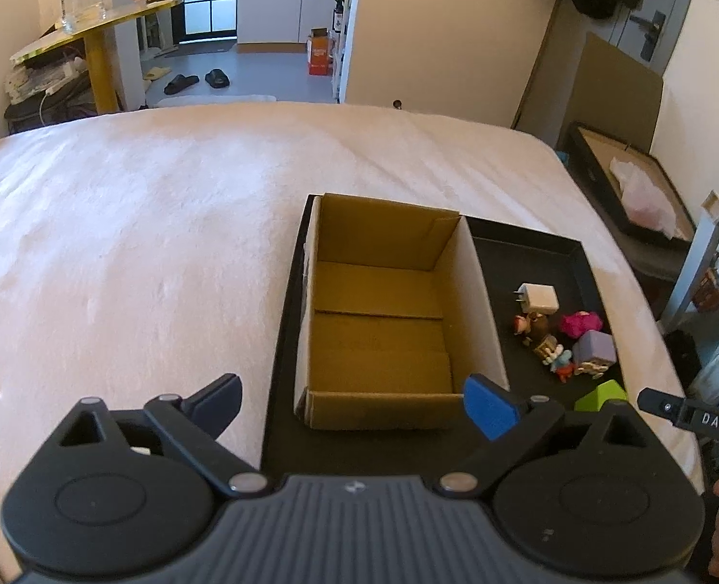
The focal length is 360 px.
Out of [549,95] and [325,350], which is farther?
[549,95]

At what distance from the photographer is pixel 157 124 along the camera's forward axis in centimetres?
62.2

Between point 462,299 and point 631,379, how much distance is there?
298 millimetres

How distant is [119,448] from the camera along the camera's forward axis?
6.0cm

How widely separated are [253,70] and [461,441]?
2.537 metres

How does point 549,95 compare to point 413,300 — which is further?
point 549,95

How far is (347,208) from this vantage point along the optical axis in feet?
1.177

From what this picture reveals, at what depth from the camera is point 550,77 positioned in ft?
4.405

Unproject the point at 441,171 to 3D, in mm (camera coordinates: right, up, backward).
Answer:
(149, 218, -612)

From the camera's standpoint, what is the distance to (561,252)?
50.2 cm

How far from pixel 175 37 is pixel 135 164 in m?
3.146

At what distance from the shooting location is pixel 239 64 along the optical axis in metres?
2.111

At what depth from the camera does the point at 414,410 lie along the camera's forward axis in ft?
0.842

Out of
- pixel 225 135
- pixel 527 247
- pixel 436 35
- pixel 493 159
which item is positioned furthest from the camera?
pixel 436 35

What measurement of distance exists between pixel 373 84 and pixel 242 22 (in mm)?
1565

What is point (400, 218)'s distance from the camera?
36.6 cm

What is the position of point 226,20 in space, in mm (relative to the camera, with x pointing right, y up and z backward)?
(-1188, 2438, -2375)

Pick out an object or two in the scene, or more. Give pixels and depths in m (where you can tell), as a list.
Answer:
- small figurines (553, 351): 0.379 m
- green hexagonal box (601, 395)
- black tray (541, 250): 0.502 m
